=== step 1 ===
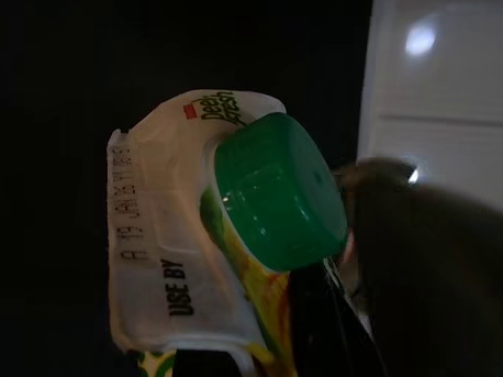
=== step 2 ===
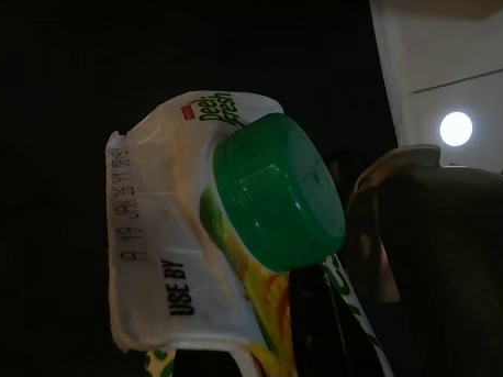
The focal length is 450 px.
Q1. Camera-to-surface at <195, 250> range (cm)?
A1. The camera is 6.7 centimetres from the surface at <195, 250>.

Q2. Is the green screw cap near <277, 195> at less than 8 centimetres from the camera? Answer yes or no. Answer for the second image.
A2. Yes

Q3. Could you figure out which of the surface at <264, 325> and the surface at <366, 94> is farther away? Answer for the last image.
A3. That's the surface at <366, 94>.

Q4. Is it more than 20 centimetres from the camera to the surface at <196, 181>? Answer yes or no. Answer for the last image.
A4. No

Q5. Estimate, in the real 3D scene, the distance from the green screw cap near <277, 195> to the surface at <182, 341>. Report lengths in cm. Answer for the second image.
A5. About 2.4 centimetres apart.

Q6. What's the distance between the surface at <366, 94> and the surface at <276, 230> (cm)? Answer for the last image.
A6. Roughly 53.4 centimetres in a straight line.

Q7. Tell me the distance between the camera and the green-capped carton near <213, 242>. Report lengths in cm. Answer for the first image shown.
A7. It's 7.0 centimetres away.

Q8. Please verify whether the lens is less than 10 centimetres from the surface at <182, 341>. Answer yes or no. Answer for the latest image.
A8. Yes

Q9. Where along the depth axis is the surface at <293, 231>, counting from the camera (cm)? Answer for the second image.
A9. About 6.6 centimetres.

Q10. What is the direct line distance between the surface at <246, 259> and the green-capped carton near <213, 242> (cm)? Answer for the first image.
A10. Roughly 0.6 centimetres in a straight line.

